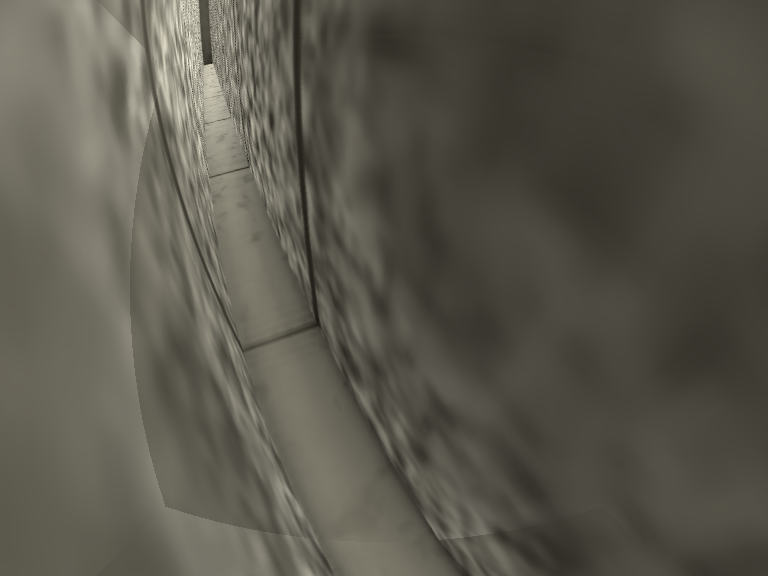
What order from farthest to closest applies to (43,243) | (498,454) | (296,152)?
(296,152) → (498,454) → (43,243)

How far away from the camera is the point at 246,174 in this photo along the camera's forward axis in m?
0.792

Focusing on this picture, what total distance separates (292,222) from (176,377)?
0.332m

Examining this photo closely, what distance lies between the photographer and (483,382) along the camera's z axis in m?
0.131

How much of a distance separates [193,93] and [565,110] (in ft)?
2.959

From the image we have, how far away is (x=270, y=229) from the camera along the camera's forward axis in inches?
24.76

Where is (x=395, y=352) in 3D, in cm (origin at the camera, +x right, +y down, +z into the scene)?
(0.8, 4.4, 21.6)

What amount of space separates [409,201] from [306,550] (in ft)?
0.872

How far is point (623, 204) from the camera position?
2.25 inches

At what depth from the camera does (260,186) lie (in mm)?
671

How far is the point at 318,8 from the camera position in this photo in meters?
0.152

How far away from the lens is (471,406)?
14.6 centimetres

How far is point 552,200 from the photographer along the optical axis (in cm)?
7.5

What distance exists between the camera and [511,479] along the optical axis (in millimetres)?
129

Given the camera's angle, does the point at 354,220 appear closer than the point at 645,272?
No

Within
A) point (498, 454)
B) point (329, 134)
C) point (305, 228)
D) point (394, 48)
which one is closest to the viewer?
point (394, 48)

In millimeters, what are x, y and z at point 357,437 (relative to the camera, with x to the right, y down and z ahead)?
(-32, 183, 366)

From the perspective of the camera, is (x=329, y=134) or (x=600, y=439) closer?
(x=600, y=439)

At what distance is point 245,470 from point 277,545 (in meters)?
0.049

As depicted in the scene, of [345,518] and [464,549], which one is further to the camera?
[345,518]

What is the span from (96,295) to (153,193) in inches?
4.67

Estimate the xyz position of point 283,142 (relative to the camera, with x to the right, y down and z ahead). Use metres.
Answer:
(-0.116, -0.169, 0.337)

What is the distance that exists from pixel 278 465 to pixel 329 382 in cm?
13.9
